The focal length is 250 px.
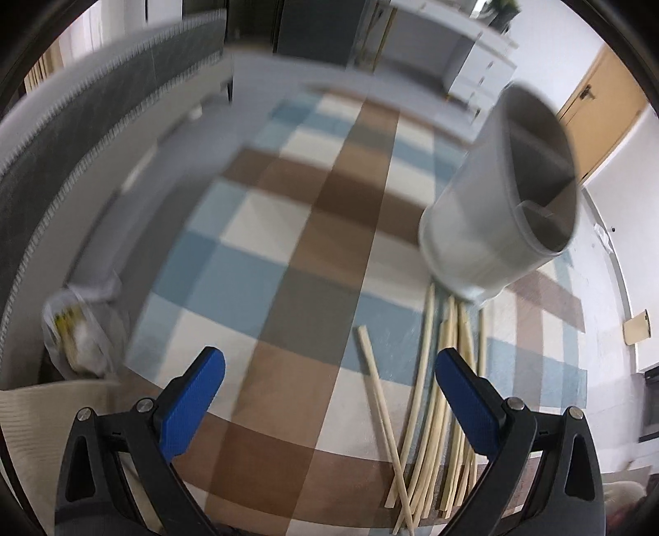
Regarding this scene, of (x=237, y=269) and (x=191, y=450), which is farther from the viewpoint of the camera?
(x=237, y=269)

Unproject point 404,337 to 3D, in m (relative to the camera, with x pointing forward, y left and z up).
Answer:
(0.166, -0.052, -0.039)

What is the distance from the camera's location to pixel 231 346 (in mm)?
143

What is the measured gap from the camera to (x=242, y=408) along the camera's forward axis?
129 mm

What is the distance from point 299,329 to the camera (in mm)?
156

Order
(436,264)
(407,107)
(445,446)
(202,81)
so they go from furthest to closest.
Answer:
(407,107), (202,81), (436,264), (445,446)

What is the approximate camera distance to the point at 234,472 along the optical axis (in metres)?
0.110

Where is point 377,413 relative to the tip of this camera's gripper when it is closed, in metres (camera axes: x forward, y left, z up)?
(0.011, -0.031, -0.048)

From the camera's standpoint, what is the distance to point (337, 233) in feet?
0.629

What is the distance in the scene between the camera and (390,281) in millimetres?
183

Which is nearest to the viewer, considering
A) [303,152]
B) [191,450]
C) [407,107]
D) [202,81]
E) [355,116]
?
[191,450]

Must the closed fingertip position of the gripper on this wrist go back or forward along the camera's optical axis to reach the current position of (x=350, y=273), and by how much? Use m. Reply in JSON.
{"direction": "forward", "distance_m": 0.049}

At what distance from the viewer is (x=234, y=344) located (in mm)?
144

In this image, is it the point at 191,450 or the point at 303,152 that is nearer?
the point at 191,450

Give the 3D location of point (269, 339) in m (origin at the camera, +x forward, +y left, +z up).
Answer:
(0.150, 0.036, -0.036)

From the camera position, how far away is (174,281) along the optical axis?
0.152 m

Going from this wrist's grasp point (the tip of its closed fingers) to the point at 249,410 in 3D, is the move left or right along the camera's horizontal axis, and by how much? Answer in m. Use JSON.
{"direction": "left", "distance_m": 0.046}

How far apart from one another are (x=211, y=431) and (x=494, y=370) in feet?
0.691

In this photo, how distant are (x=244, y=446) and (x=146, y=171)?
0.848 meters

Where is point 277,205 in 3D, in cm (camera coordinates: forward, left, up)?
(19.3, 4.1, 6.0)

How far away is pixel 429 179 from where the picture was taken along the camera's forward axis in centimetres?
24.8

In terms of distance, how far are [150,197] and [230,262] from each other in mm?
641

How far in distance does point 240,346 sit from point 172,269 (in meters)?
0.076

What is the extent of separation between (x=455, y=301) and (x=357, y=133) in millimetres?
213

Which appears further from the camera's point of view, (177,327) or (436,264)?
(436,264)

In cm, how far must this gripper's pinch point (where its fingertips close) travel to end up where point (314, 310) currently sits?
3.7
